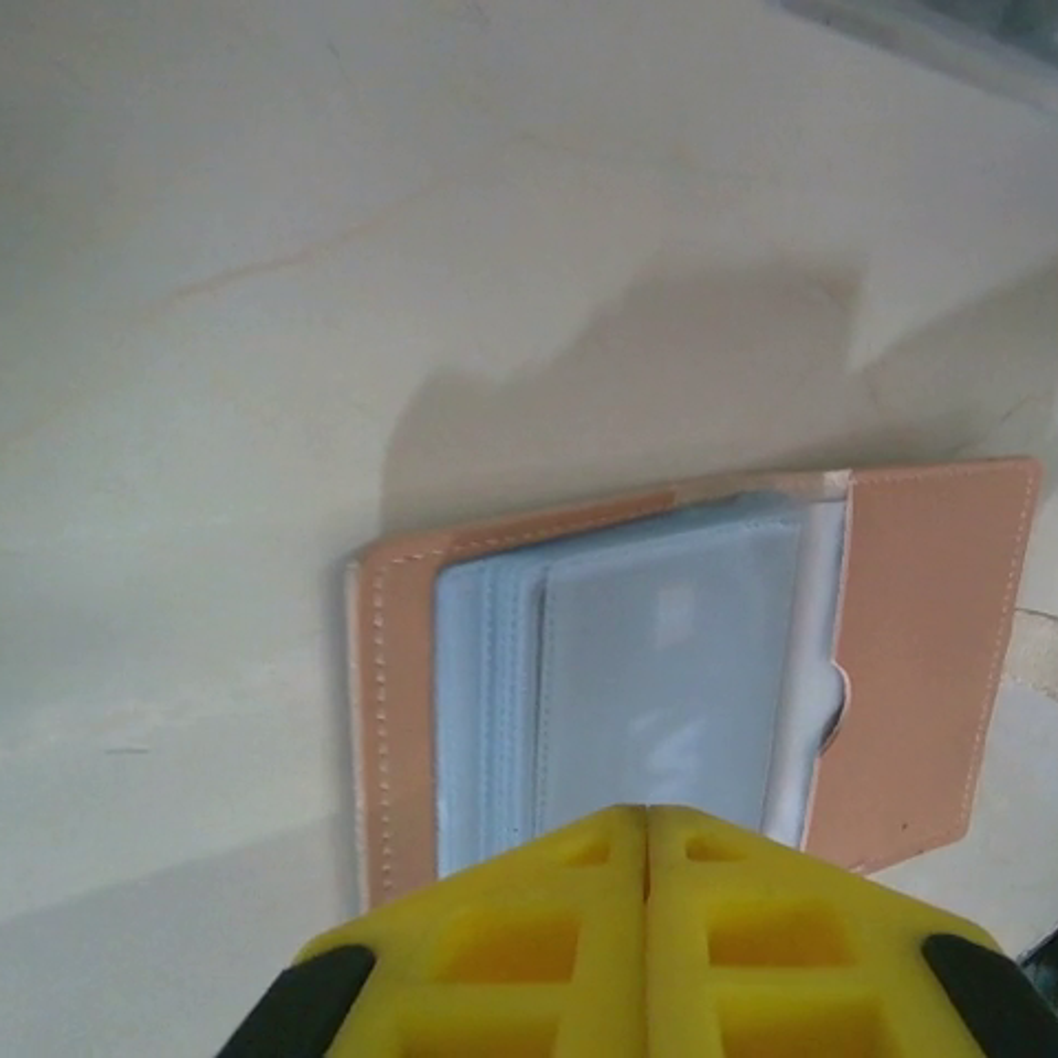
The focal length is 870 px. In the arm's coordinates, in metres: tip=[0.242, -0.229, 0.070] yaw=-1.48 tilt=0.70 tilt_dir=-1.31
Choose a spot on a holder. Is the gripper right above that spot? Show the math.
Holder: pixel (931, 642)
Going straight down, the gripper lands at: (449, 689)
Offset right in the picture ≈ 0.120 m
Offset up in the picture ≈ -0.031 m, after correcting for the viewing angle (in raw pixels, the point is above the landing spot)
Picture right, in the arm's axes = (cos(yaw), sin(yaw)) = (cos(-1.48), sin(-1.48)) = (0.091, -0.996)
Picture up, in the arm's axes = (-sin(yaw), cos(yaw)) = (0.996, 0.091)
Move = offset right · picture right + offset up · picture up = 0.120 · (0.091, -0.996) + (-0.031) · (0.996, 0.091) = (-0.020, -0.122) m
Goal = tip + move = (0.242, -0.229) + (-0.020, -0.122) = (0.222, -0.351) m
Length of the move = √((-0.020)² + (-0.122)²) = 0.124 m
Lined up (within 0.02 m)? 0.124 ≥ 0.02, so no
